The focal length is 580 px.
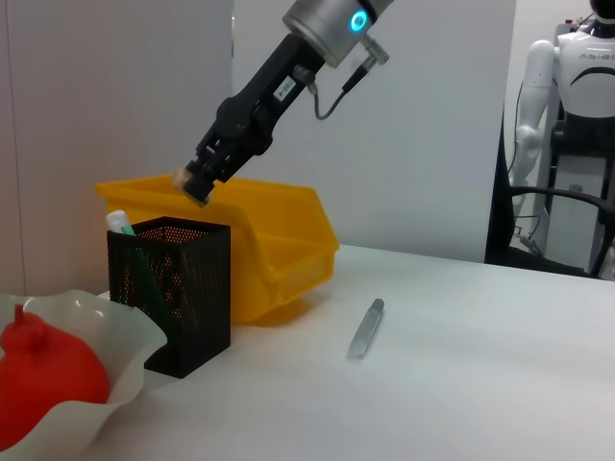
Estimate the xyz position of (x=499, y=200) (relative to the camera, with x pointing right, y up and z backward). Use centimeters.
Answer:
(59.9, 9.8, -178.3)

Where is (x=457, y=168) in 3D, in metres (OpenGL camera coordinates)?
(0.223, 0.092, -0.838)

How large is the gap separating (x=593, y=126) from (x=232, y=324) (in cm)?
200.0

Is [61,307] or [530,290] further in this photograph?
[530,290]

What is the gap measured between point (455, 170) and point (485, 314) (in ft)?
0.93

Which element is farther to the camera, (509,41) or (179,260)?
(509,41)

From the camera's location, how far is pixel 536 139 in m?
2.14

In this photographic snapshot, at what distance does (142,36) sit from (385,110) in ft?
1.14

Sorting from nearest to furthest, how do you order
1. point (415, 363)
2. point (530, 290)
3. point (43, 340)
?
point (43, 340)
point (415, 363)
point (530, 290)

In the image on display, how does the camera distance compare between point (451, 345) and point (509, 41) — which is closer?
point (451, 345)

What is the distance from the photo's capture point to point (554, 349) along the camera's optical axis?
53.7 cm

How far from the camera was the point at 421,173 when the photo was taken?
0.85m

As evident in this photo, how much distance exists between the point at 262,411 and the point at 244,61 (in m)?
0.60

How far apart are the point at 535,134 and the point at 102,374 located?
205.1 cm

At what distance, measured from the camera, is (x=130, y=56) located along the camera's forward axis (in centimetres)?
67.6

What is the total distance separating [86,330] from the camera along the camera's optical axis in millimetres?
449

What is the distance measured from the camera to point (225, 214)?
0.53m

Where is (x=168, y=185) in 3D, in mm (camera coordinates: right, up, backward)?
(-154, 54, -680)

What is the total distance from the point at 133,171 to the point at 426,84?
41.6 centimetres

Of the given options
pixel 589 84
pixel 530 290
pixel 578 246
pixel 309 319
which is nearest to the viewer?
pixel 309 319

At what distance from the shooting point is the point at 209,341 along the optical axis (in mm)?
481

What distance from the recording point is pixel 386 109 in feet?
2.77

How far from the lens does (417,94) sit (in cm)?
82.8
